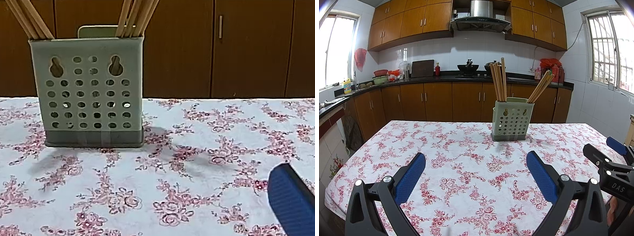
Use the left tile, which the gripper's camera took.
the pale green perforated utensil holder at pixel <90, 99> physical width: 12.7 cm
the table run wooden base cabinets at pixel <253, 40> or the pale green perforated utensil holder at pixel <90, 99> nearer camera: The pale green perforated utensil holder
